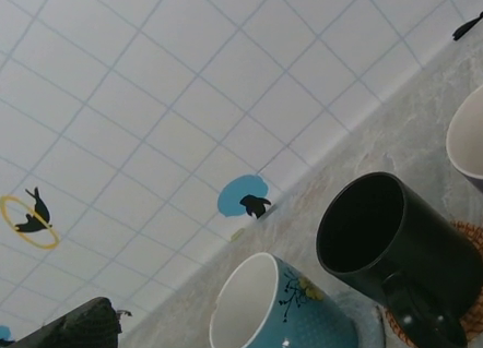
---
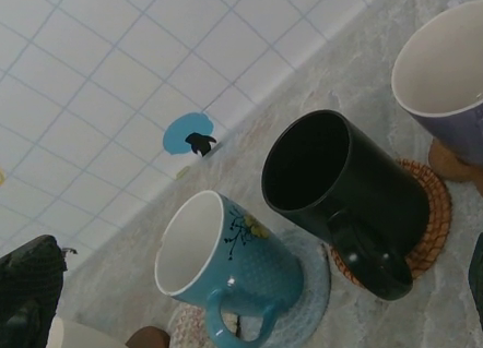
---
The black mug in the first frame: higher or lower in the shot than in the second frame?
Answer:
lower
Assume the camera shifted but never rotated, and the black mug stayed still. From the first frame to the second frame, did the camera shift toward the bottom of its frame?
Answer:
yes
